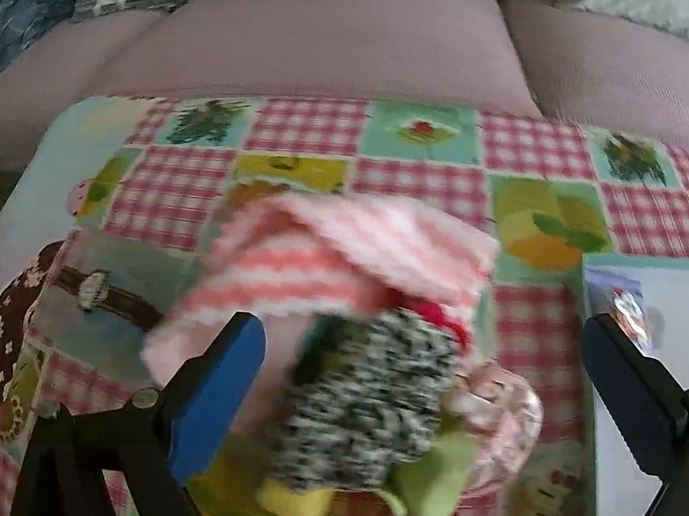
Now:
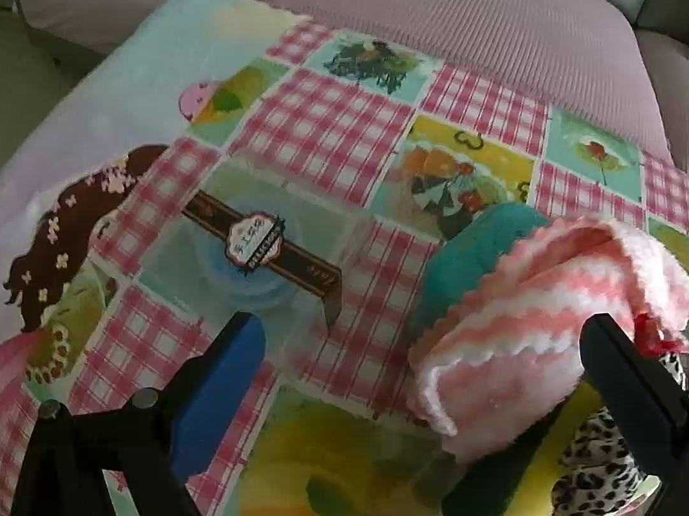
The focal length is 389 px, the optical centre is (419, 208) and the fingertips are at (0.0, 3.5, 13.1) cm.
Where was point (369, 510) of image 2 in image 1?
[230, 501]
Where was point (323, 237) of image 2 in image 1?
[168, 282]
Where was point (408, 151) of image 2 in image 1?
[231, 190]
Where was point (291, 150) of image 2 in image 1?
[143, 218]
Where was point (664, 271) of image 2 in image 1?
[412, 227]
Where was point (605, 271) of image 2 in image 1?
[292, 245]
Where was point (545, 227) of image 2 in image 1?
[241, 222]
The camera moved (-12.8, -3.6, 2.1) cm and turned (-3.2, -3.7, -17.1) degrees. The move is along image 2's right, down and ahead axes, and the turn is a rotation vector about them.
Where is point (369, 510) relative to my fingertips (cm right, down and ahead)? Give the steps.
In image 1: (230, 501)
Lens distortion: too large to triangulate
Depth by eye ≈ 16.8 cm
Right of the camera ≈ -2.8 cm
Down from the camera ≈ 16.9 cm
Offset = (right, down, depth) - fingertips = (-2.8, 16.9, 16.8) - (0.0, 3.5, 13.1) = (-2.8, 13.4, 3.7) cm
Between the fingers? no
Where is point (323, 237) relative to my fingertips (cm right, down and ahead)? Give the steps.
In image 1: (168, 282)
Lens distortion: too large to triangulate
Depth by eye ≈ 26.0 cm
Right of the camera = (x - centre x) * depth / focal length = (323 - 419) * 26.0 / 389 = -6.4 cm
Down from the camera = (y - centre y) * depth / focal length = (237 - 208) * 26.0 / 389 = 1.9 cm
Offset = (right, down, depth) - fingertips = (-6.4, 1.9, 26.0) - (0.0, 3.5, 13.1) = (-6.4, -1.6, 12.9) cm
Between the fingers? no
